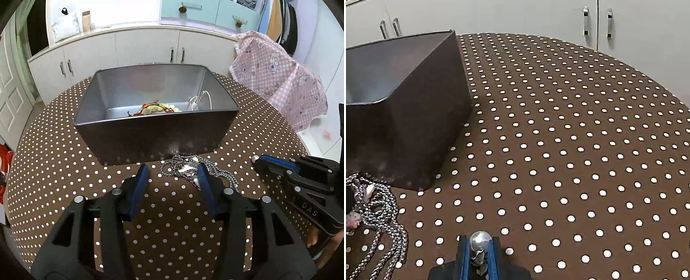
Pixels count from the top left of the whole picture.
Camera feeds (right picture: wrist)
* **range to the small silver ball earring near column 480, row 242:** 11.1cm
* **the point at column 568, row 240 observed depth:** 12.7cm
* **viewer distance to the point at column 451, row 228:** 13.7cm
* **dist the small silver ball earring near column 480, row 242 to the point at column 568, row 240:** 4.6cm
